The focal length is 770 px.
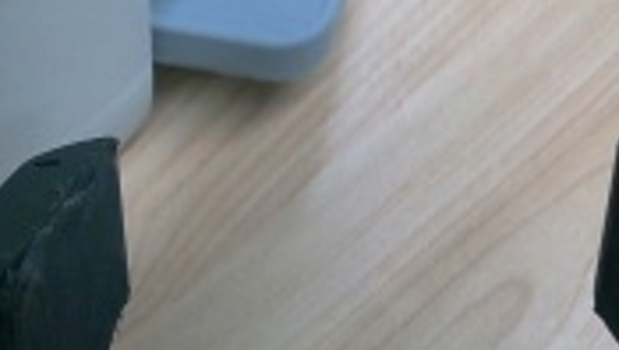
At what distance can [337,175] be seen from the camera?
17.0cm

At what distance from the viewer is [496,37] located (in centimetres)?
19.7

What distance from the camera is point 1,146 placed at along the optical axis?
139 mm

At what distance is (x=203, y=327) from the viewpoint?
148 mm

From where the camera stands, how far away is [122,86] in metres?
0.147

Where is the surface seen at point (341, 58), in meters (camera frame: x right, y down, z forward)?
(0.008, -0.028, 0.188)

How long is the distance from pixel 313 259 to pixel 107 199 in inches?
2.70

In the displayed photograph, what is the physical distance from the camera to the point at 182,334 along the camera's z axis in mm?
146

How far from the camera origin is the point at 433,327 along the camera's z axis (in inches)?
5.98

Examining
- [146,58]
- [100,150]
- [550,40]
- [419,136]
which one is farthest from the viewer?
[550,40]

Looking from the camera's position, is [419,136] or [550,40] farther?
[550,40]

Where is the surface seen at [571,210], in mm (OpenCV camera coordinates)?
(58, 8, 170)

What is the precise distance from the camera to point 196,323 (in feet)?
0.485

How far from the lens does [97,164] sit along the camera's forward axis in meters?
0.096

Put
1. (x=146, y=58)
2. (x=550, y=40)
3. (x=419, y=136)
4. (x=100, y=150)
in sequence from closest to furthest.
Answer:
(x=100, y=150), (x=146, y=58), (x=419, y=136), (x=550, y=40)

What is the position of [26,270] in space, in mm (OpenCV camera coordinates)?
(-27, 9, 73)

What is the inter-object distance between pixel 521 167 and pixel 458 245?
0.027m

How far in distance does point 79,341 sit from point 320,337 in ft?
0.231

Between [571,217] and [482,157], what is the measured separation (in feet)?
0.077

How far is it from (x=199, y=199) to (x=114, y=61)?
0.037 meters

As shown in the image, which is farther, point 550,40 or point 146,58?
point 550,40

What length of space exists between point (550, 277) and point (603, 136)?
43 mm
